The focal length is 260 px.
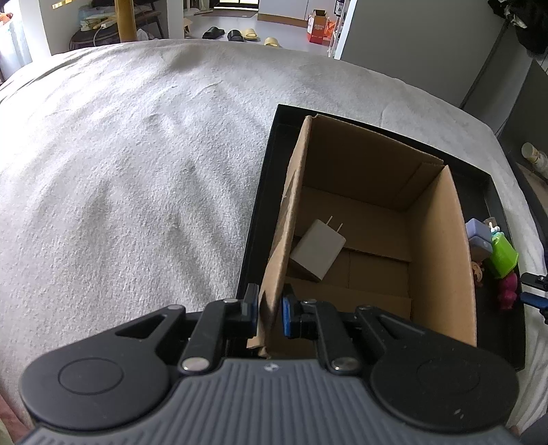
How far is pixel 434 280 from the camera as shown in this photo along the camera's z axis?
0.206 meters

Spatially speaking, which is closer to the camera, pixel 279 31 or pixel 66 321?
pixel 66 321

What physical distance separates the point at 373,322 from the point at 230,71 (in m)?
0.555

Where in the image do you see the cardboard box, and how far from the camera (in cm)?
[441, 240], 20.7 cm

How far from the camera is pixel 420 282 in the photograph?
230 millimetres

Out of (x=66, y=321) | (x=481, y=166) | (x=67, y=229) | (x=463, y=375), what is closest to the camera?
(x=463, y=375)

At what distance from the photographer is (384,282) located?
0.246 meters

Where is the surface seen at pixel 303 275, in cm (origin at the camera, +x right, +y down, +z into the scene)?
(3.1, 4.4, 23.2)

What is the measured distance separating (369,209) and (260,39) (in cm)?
206.3

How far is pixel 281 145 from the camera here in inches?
13.36

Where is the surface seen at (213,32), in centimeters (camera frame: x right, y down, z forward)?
(-46.4, -158.6, 158.2)

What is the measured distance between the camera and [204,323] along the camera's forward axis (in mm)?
82

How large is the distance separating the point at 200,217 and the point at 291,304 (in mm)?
188

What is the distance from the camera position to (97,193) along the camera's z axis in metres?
0.275

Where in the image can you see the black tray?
(260,205)

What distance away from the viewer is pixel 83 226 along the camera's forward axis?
251 mm

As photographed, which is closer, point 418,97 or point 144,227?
point 144,227

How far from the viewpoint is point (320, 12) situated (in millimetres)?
1551

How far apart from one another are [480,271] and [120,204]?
466 mm
